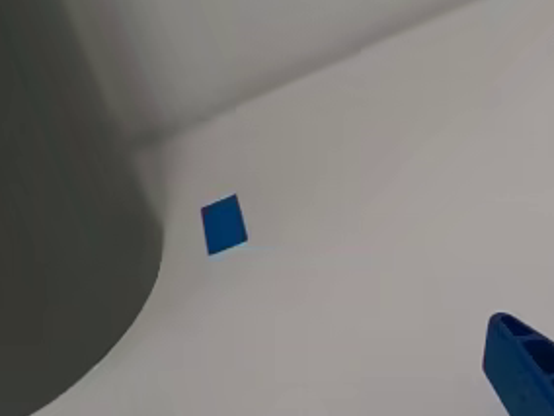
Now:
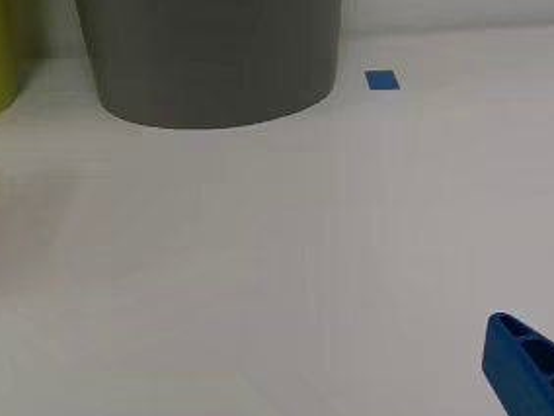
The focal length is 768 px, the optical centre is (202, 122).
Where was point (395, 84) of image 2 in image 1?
[240, 229]
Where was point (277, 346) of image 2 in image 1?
out of view
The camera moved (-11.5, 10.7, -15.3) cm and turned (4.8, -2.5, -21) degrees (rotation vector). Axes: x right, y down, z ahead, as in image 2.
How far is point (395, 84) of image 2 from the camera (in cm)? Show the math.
Same point in image 1: (240, 229)
Lens distortion: small
With the camera's turn undone = (240, 229) rotated by (-4.8, 2.5, 21) degrees = (220, 307)
Parallax in y = 307 - 84 = 223 px
Pixels from centre = 307 - 122 = 185 px
Depth = (focal length * move down - pixels from centre * move ahead) / parallax = (768 * 10.7 - 185 * (-15.3)) / 223 = (8217.6 - (-2830.5)) / 223 = 11048.1 / 223 = 49.5 cm
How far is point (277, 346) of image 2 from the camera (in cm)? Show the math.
Same point in image 1: out of view, so can't triangulate
Depth by eye: about 25.9 cm
